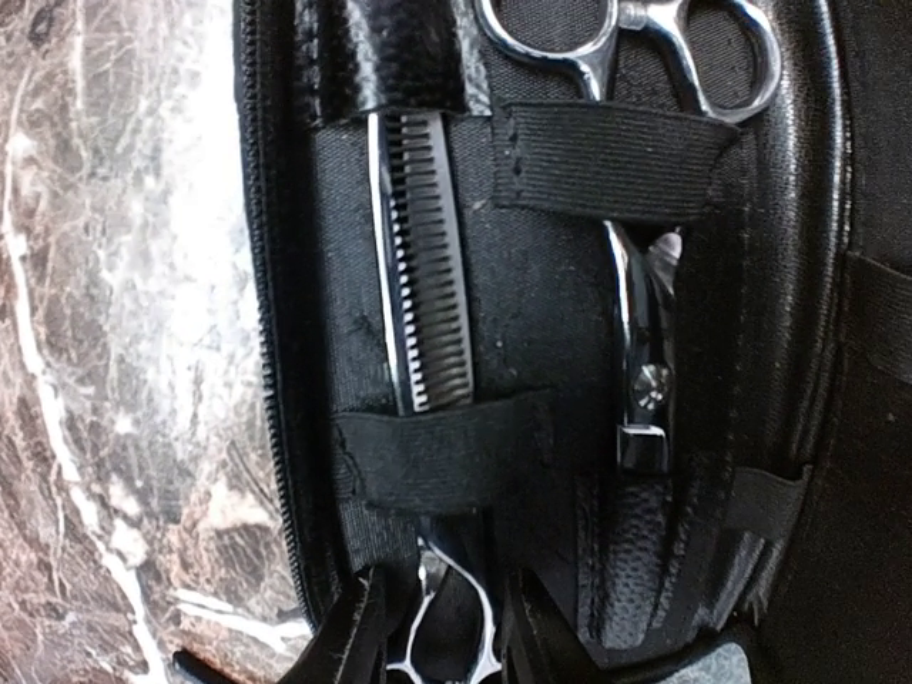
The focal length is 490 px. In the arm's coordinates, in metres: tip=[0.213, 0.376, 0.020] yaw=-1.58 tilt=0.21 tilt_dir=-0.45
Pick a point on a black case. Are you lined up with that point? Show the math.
Black case: pixel (793, 285)
Where the gripper would land: (444, 591)
Offset right in the picture ≈ 0.069 m
Offset up in the picture ≈ 0.065 m
Picture right, in the arm's axes = (cos(yaw), sin(yaw)) = (cos(-1.58), sin(-1.58)) = (-0.009, -1.000)
Picture up, in the arm's axes = (-sin(yaw), cos(yaw)) = (1.000, -0.009)
Move = offset right · picture right + offset up · picture up = 0.069 · (-0.009, -1.000) + 0.065 · (1.000, -0.009) = (0.064, -0.070) m
Target = tip + move = (0.213, 0.376) + (0.064, -0.070) = (0.277, 0.306) m
Length of the move = √(0.064² + (-0.070)²) = 0.095 m
Lined up (within 0.02 m)? 0.095 ≥ 0.02, so no
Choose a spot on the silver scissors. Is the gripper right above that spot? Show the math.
Silver scissors: pixel (644, 331)
Where the gripper would land: (444, 591)
Offset right in the picture ≈ 0.033 m
Offset up in the picture ≈ 0.056 m
Picture right, in the arm's axes = (cos(yaw), sin(yaw)) = (cos(-1.58), sin(-1.58)) = (-0.009, -1.000)
Picture up, in the arm's axes = (-sin(yaw), cos(yaw)) = (1.000, -0.009)
Move = offset right · picture right + offset up · picture up = 0.033 · (-0.009, -1.000) + 0.056 · (1.000, -0.009) = (0.056, -0.034) m
Target = tip + move = (0.213, 0.376) + (0.056, -0.034) = (0.269, 0.342) m
Length of the move = √(0.056² + (-0.034)²) = 0.066 m
Lined up (within 0.02 m)? 0.066 ≥ 0.02, so no
